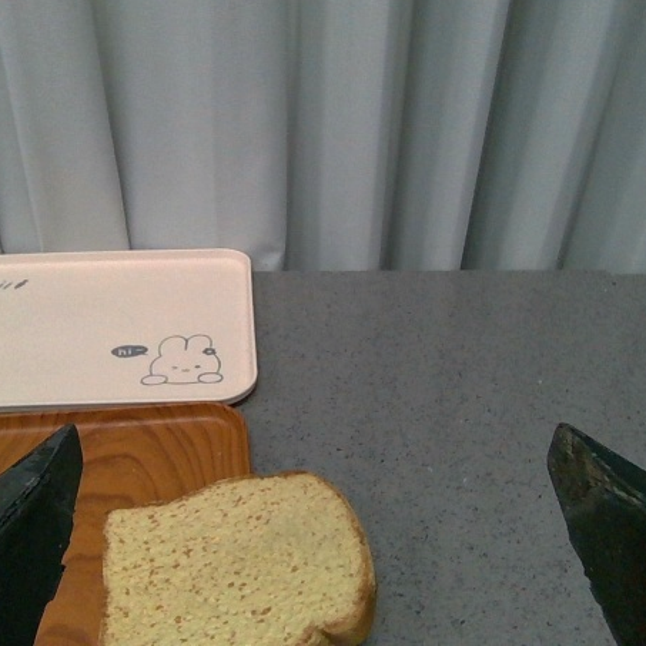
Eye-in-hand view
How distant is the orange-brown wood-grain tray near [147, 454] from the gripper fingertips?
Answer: 0.323 m
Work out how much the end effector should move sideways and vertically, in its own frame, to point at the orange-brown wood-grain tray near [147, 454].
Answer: left by 0.087 m, down by 0.220 m
